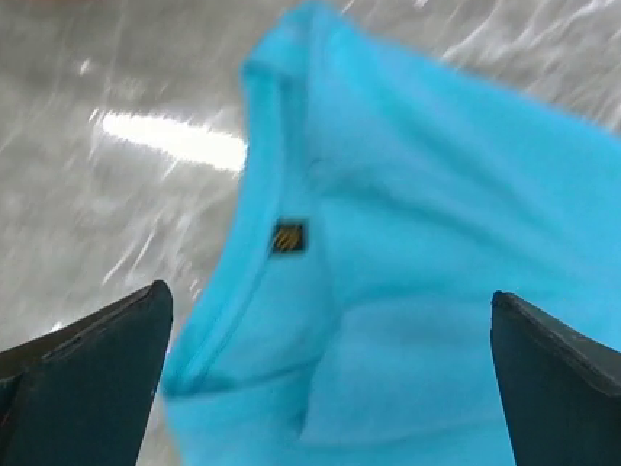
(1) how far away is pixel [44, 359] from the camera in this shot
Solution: Roughly 9.8 cm.
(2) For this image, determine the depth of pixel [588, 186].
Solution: Roughly 28.8 cm.
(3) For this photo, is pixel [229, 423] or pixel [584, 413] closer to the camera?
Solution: Pixel [584, 413].
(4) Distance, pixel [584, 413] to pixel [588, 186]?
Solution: Roughly 23.2 cm.
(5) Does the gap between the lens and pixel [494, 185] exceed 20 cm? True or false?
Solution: True.
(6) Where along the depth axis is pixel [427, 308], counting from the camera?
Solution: Roughly 28.5 cm.
